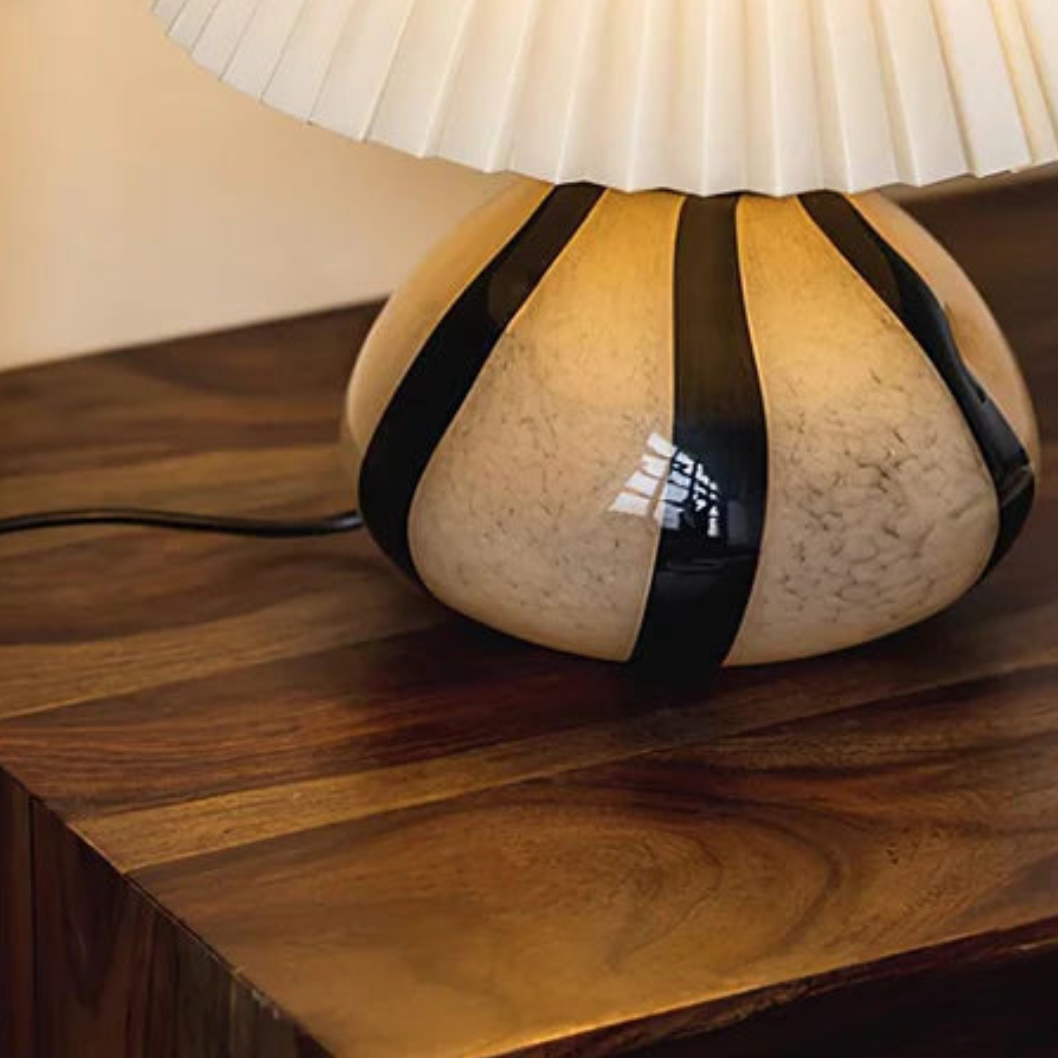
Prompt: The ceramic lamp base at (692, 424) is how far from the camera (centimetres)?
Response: 130.6 cm

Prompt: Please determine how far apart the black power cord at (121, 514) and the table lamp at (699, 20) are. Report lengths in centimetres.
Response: 30.1 cm

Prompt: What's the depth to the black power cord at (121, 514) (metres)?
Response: 1.437 m

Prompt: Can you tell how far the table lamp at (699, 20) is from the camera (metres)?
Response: 1.249 m

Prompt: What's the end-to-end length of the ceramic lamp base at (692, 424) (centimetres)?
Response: 20.0 cm

